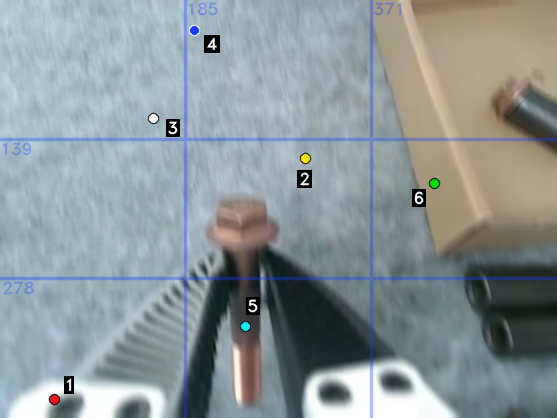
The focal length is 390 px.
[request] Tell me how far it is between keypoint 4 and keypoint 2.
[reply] 10.2cm
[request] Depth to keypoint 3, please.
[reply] 19.9cm
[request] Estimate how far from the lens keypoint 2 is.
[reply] 18.8cm
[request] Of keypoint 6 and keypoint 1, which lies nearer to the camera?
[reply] keypoint 1
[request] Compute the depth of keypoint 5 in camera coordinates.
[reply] 12.9cm
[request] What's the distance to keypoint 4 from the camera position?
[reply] 22.0cm
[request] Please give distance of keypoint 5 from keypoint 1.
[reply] 6.6cm
